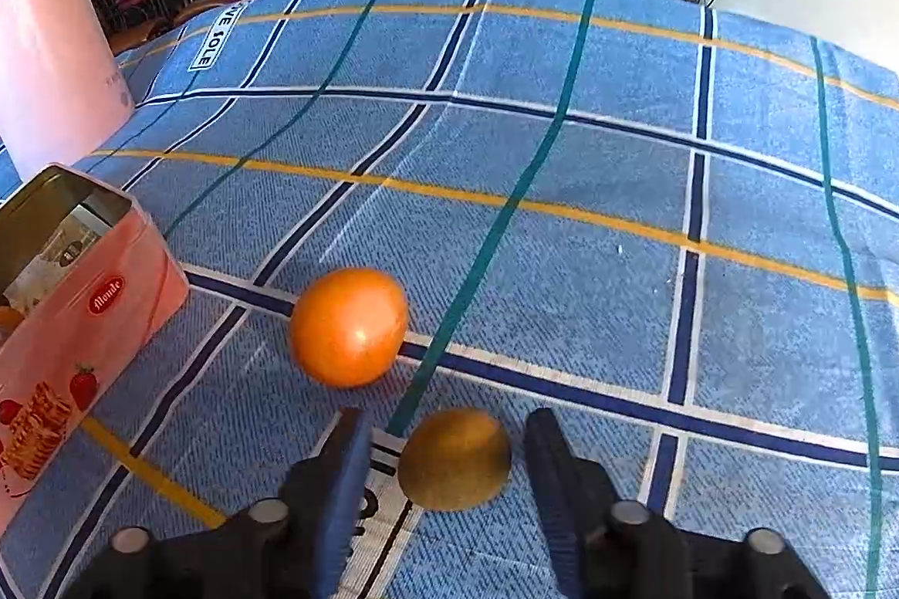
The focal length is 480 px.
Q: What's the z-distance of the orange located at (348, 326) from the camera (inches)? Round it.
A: 5 in
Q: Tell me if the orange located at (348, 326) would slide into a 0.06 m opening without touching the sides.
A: Yes
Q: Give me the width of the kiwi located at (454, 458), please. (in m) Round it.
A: 0.03 m
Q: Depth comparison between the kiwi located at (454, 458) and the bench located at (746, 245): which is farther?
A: The bench
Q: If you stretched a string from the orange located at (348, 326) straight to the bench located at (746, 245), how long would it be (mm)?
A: 160 mm
